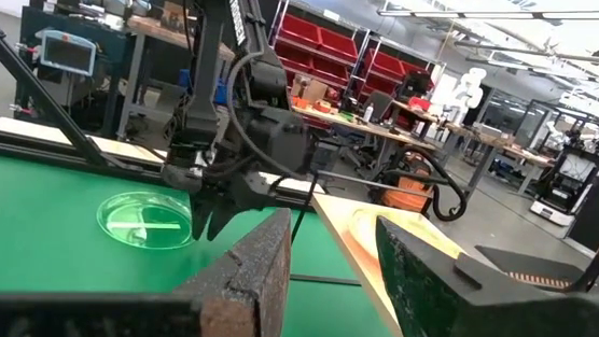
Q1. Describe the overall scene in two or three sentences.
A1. A black robot arm reaches over a green tabletop in a large workshop or lab, with the dark jaws of the camera's own gripper in the foreground. A round, green-looking transparent dish and a light wooden board are also in view. Behind them are workbenches, shelves with red bins and assorted equipment.

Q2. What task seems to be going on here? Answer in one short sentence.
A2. Robot arms seem to be handling items on a tabletop.

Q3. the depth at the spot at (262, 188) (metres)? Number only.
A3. 0.47

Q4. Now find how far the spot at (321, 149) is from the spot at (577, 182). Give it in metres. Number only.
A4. 3.86

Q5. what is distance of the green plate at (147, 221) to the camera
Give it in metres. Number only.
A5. 0.53

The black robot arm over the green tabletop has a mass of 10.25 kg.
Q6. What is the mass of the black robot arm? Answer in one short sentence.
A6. The black robot arm has a mass of 10.25 kg.

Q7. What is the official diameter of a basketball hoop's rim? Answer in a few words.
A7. 18 inches (about 46 cm)

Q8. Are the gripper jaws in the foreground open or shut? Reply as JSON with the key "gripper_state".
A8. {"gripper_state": "open"}

